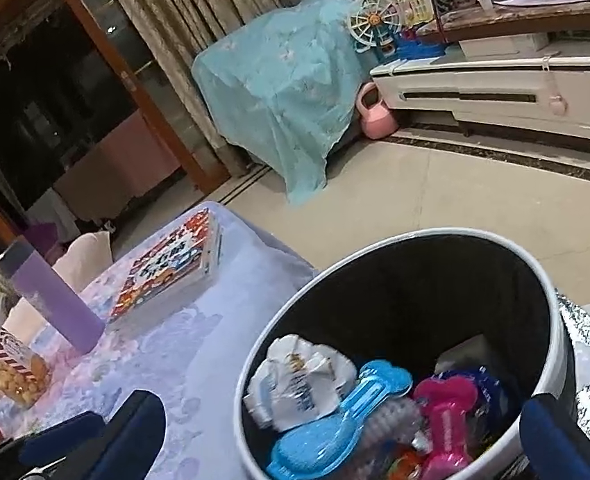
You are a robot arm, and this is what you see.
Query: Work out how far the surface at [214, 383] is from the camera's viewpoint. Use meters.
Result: approximately 0.324 meters
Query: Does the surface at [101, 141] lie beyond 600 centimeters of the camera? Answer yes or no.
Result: no
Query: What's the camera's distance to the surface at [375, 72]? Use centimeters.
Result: approximately 176.8 centimeters
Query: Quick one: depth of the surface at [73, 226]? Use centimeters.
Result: approximately 369.0 centimeters
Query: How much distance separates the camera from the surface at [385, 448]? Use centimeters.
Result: approximately 23.3 centimeters
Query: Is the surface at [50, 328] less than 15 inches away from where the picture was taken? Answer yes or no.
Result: no
